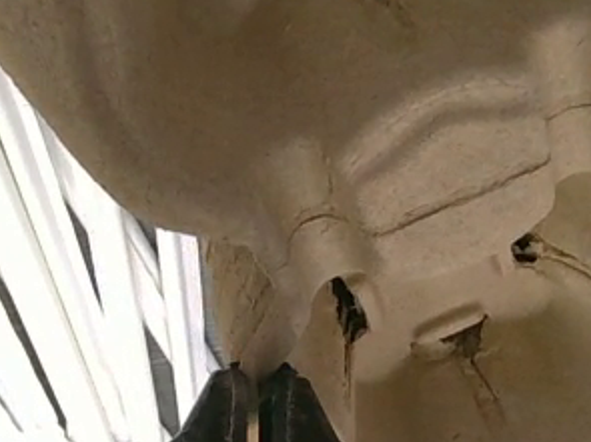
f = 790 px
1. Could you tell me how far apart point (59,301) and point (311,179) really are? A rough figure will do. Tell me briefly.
Just about 155 mm.
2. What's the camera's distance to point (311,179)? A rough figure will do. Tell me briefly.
Close to 122 mm.
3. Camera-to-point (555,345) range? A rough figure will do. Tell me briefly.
Approximately 163 mm.
